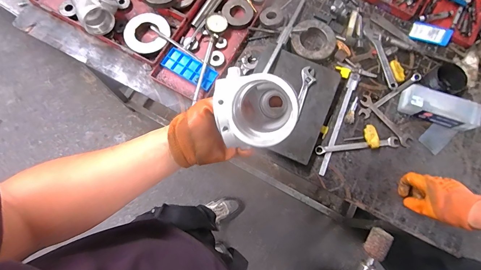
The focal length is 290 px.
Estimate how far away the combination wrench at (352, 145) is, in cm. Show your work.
Edge pixels: (315, 150), (395, 142)
True size across the view ≈ 19.0 cm
Size in pixels = sqrt((395 - 315)^2 + (150 - 142)^2) = 80 px
Distance from the camera = focal length * true size / size in pixels = 290 * 19.0 / 80 = 68.9 cm
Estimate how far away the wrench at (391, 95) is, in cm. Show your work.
Edge pixels: (359, 115), (418, 73)
True size across the view ≈ 18.2 cm
Size in pixels = sqrt((418 - 359)^2 + (115 - 73)^2) = 72 px
Distance from the camera = focal length * true size / size in pixels = 290 * 18.2 / 72 = 73.3 cm
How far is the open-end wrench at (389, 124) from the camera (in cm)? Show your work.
Edge pixels: (363, 99), (409, 146)
True size across the view ≈ 16.1 cm
Size in pixels = sqrt((409 - 363)^2 + (146 - 99)^2) = 66 px
Distance from the camera = focal length * true size / size in pixels = 290 * 16.1 / 66 = 70.7 cm
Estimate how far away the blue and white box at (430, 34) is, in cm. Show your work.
Edge pixels: (410, 29), (450, 39)
True size across the view ≈ 10.7 cm
Size in pixels = sqrt((450 - 410)^2 + (39 - 29)^2) = 41 px
Distance from the camera = focal length * true size / size in pixels = 290 * 10.7 / 41 = 75.7 cm
